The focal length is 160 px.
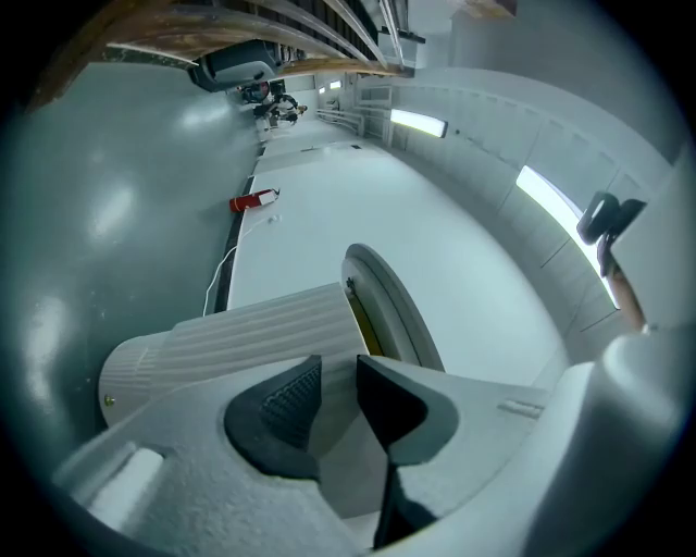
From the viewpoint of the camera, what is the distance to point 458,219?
52.39 inches

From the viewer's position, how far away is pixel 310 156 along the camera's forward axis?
94.51 inches

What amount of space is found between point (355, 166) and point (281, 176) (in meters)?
1.013

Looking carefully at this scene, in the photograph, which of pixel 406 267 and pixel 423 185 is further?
pixel 423 185

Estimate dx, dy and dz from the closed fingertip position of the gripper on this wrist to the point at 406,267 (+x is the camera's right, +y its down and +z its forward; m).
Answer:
(0.375, -0.116, 0.919)

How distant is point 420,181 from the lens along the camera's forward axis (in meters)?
1.762

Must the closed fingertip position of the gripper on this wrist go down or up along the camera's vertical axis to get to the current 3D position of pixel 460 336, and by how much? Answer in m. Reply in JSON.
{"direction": "down", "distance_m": 0.271}

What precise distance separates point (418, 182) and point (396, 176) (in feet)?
0.910

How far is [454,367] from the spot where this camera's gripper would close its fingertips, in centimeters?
86.3

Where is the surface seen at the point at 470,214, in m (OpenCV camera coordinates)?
(1.250, -0.630, 1.380)

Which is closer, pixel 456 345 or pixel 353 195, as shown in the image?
pixel 456 345

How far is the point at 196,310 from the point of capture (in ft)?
2.277

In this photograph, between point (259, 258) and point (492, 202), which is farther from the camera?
point (492, 202)

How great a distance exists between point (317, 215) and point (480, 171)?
6.275 ft

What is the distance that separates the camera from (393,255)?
3.569 feet

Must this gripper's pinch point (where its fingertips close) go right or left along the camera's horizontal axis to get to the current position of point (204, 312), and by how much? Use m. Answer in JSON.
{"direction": "left", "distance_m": 0.823}

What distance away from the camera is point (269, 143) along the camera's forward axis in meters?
3.454

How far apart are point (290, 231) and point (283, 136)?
4801 mm

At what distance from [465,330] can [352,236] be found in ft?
3.147

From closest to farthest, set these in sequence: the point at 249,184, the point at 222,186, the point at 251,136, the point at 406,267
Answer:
the point at 406,267 < the point at 222,186 < the point at 249,184 < the point at 251,136

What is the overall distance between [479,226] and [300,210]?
1689 millimetres

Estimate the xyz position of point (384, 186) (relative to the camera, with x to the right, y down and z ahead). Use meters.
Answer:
(0.410, -0.998, 1.656)

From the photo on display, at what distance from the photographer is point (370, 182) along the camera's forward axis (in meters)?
1.719

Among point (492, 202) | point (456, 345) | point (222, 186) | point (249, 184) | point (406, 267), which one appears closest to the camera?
point (456, 345)

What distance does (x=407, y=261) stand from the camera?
1054 mm

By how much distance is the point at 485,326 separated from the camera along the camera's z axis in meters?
0.769

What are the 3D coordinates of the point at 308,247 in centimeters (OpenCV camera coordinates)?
(-28.0, -21.1, 114.9)
